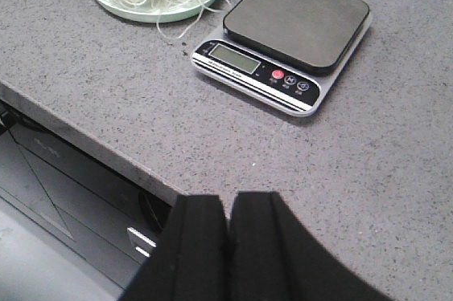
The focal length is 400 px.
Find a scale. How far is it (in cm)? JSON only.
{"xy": [281, 48], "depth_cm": 42.1}
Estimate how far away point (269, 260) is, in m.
0.082
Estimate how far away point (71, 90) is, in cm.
41.6
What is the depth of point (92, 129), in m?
0.386
